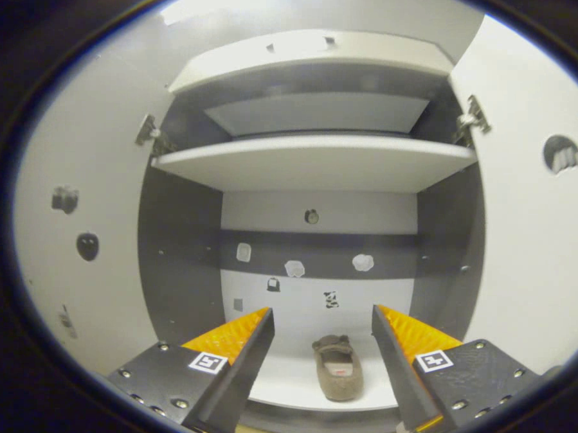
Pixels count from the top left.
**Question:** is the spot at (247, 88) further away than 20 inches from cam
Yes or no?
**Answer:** no

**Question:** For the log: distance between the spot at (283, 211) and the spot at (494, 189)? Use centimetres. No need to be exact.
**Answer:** ~42 centimetres

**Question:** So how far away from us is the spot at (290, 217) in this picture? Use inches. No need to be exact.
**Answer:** ~19 inches

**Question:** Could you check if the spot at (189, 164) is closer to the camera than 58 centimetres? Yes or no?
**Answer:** yes

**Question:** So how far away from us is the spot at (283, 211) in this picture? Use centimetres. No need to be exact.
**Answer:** ~49 centimetres

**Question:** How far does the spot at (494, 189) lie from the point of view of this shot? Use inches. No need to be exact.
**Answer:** ~5 inches

